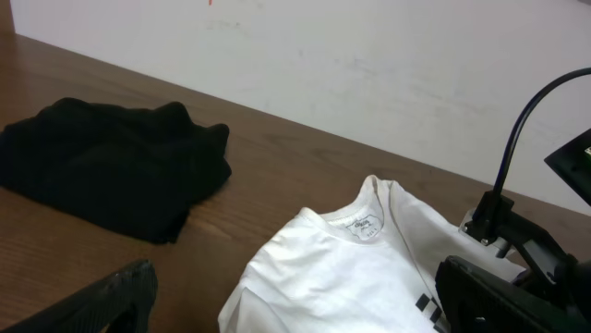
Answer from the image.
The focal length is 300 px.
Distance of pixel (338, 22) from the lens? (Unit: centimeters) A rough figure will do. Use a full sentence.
The depth at pixel (338, 22) is 52 cm.
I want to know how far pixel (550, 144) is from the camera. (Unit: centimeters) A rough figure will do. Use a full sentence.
Pixel (550, 144) sits 61 cm from the camera.
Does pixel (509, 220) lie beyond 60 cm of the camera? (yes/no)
No
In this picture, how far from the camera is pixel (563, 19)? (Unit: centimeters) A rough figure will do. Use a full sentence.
Pixel (563, 19) appears at a camera distance of 50 cm.
